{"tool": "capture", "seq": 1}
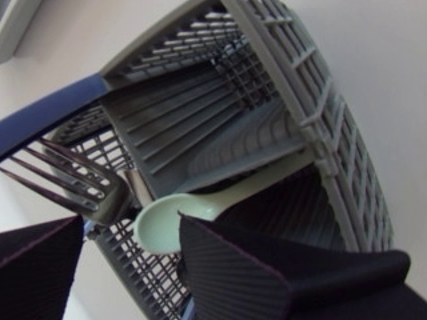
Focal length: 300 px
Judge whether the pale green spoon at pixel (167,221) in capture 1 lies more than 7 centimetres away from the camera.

yes

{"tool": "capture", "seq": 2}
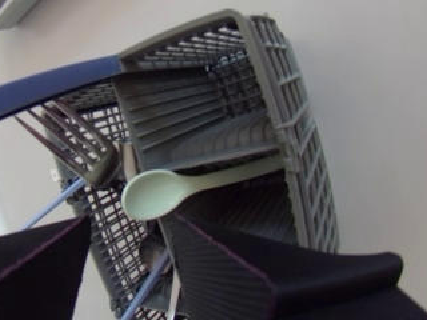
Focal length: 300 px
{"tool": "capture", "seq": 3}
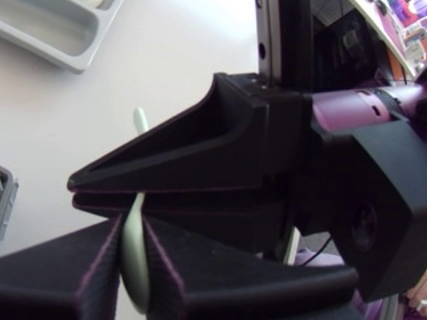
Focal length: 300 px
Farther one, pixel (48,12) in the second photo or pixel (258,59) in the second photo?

pixel (48,12) in the second photo

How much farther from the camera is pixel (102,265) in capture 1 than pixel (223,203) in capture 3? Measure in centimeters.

31.4 centimetres

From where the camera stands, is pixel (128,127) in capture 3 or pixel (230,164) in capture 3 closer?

pixel (230,164) in capture 3

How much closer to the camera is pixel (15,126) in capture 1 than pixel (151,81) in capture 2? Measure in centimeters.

8.1 centimetres

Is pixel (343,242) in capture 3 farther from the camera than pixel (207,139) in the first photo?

no

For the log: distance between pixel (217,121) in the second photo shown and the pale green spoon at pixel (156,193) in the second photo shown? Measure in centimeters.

approximately 9.1 centimetres

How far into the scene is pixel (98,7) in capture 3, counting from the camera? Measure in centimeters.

approximately 35.1 centimetres

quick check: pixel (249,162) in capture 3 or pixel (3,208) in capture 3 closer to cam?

pixel (249,162) in capture 3

